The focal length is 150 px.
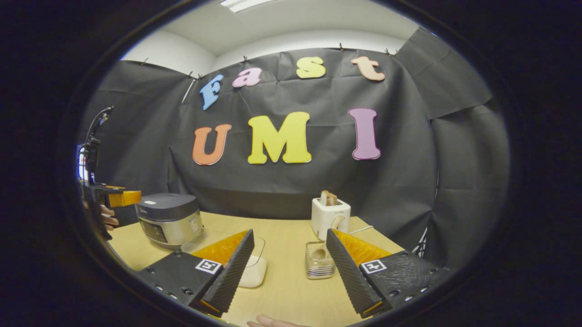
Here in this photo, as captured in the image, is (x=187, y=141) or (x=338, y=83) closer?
(x=338, y=83)

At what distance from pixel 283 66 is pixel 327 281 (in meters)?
1.316

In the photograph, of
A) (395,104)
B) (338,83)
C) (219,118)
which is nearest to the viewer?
(395,104)

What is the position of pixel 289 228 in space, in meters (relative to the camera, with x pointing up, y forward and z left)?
(-0.276, 0.672, -0.007)

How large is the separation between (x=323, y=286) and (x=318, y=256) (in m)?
0.099

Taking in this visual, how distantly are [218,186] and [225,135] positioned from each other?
14.54 inches

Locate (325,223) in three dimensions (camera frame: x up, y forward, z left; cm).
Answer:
(-18.8, 50.8, -13.7)

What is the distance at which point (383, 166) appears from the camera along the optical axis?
2.174 ft

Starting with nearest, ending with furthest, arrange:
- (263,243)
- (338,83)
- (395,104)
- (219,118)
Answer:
(263,243) → (395,104) → (338,83) → (219,118)

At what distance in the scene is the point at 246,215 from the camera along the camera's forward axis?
2.759ft

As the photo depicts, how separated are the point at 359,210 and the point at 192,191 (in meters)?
1.089

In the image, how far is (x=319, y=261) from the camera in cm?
28.9

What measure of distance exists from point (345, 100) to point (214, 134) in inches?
33.46

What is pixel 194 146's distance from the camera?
90.5 centimetres

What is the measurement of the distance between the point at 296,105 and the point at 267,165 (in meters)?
0.430

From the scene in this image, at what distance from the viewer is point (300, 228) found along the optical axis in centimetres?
67.6

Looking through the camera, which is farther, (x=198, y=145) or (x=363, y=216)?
(x=198, y=145)

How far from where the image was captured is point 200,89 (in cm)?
95.8

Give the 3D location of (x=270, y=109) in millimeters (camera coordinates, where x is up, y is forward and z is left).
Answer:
(455, 797, 101)

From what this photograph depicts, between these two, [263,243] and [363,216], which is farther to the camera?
[363,216]

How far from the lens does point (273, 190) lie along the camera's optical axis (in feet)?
2.585

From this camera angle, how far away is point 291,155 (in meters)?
0.764

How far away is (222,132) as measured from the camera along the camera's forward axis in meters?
0.876
